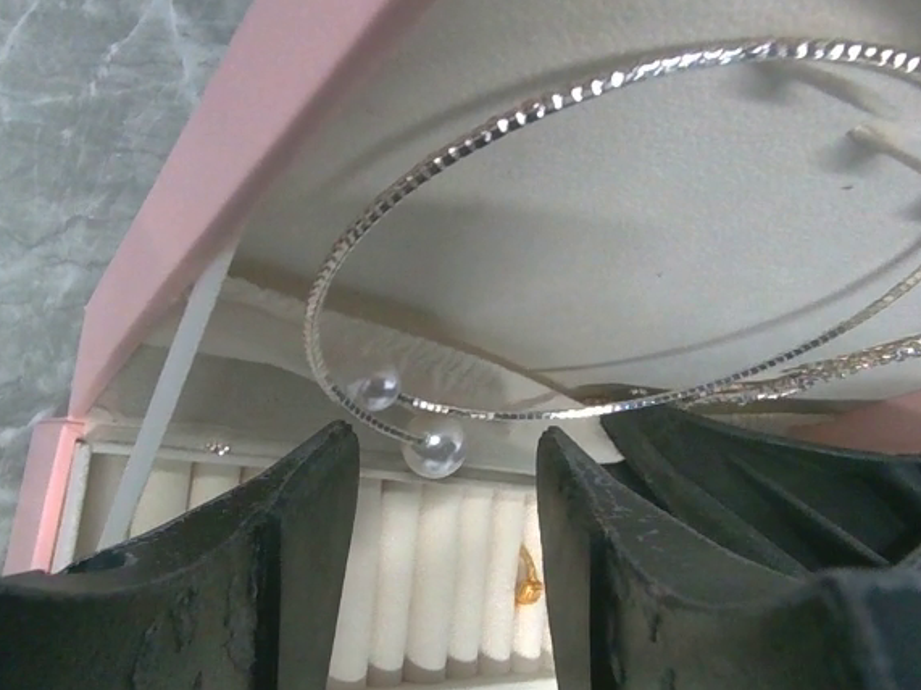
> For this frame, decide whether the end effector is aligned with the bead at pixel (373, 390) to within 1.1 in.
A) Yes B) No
A)
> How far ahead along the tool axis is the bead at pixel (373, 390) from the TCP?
0.8 cm.
